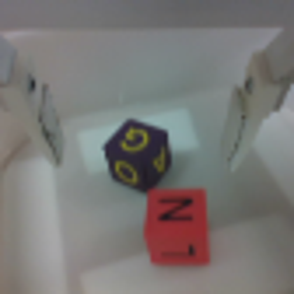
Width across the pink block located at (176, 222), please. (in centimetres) 3.1 centimetres
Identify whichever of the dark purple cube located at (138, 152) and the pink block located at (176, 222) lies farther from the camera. the dark purple cube
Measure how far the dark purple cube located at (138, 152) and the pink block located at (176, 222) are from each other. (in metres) 0.057 metres
